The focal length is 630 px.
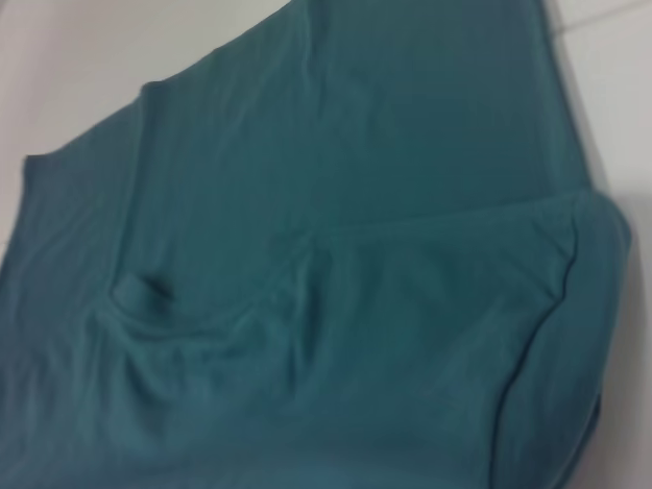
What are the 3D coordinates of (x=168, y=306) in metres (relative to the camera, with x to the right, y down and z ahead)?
(-0.107, 0.042, 0.433)

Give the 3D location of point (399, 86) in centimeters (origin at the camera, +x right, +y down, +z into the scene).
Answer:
(4.6, -10.0, 39.9)

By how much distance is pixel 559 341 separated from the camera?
26.2 cm

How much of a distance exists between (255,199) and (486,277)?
19.0 centimetres

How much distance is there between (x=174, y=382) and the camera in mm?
388

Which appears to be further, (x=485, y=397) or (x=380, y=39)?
(x=380, y=39)

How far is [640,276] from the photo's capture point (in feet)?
0.85

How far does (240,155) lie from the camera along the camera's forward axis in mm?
469

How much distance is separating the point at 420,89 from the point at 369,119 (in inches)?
1.44

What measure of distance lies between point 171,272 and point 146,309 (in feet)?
0.10

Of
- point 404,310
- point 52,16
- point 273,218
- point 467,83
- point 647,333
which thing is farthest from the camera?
point 52,16

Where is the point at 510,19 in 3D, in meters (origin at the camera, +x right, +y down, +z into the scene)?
(0.107, -0.131, 0.369)

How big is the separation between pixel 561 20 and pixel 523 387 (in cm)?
20.7

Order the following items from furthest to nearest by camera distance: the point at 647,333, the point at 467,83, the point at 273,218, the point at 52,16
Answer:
the point at 52,16, the point at 273,218, the point at 467,83, the point at 647,333

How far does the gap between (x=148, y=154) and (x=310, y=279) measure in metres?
0.26

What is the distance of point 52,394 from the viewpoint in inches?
18.49

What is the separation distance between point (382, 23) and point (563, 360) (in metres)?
0.28

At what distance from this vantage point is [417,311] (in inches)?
12.06

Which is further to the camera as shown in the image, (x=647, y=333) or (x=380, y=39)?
(x=380, y=39)

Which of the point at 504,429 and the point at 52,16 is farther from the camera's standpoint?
the point at 52,16

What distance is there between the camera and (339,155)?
401mm

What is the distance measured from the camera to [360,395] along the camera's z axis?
304mm

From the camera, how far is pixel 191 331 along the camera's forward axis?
1.331 feet
